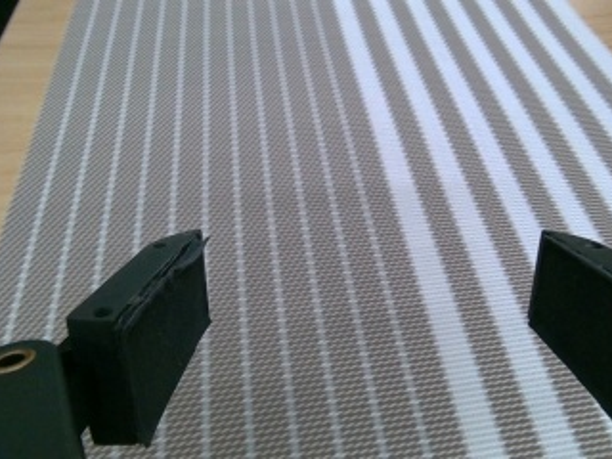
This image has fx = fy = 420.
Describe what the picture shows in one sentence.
A striped woven mat lies on a wooden surface, with the dark jaws of a gripper on either side of the view and nothing between them.
How far does the woven placemat located at 329,173 lie from the point of view of this shot?
Approx. 17.7 centimetres
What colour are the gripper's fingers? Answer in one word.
Black
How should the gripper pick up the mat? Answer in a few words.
Pinch it by an edge and lift gently.
